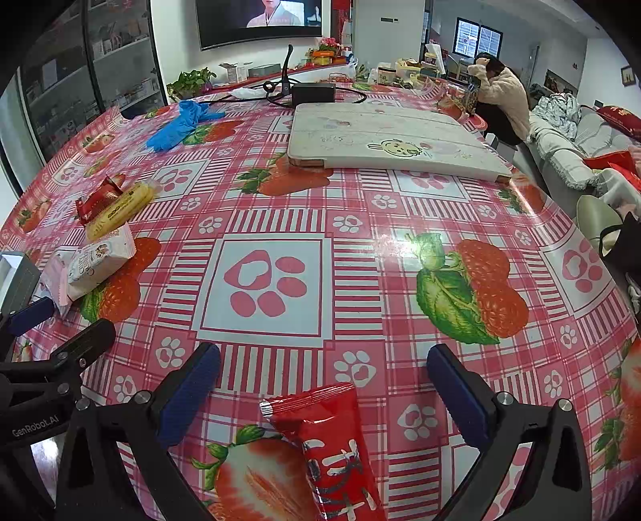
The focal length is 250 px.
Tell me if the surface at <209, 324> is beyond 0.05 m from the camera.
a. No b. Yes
b
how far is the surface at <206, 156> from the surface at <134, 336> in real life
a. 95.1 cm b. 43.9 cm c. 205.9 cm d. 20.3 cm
d
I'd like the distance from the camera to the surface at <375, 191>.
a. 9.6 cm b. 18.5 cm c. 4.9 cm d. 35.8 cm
b
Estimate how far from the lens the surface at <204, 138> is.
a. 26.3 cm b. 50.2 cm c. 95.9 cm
a
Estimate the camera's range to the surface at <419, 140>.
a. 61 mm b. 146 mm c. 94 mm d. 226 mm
d
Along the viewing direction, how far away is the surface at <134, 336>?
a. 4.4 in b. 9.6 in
a
